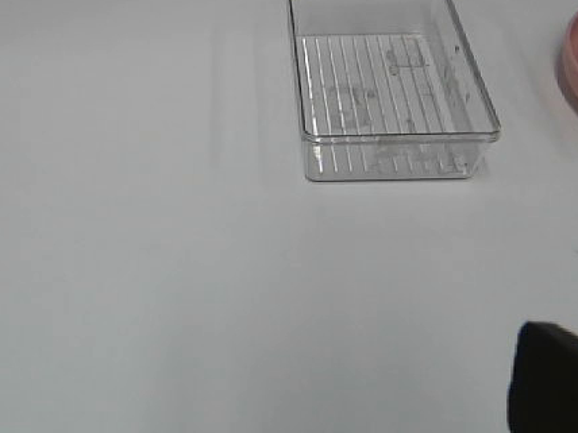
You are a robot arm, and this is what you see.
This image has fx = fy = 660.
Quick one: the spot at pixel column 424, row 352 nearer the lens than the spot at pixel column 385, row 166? yes
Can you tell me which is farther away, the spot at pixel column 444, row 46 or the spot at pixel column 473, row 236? the spot at pixel column 444, row 46
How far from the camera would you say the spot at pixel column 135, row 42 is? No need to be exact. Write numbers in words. fifty-eight centimetres
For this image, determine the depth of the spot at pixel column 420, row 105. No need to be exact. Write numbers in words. fifty-four centimetres
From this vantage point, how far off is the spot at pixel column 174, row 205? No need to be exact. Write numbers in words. forty-six centimetres
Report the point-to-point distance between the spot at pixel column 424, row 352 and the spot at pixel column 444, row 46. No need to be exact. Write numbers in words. twenty-six centimetres
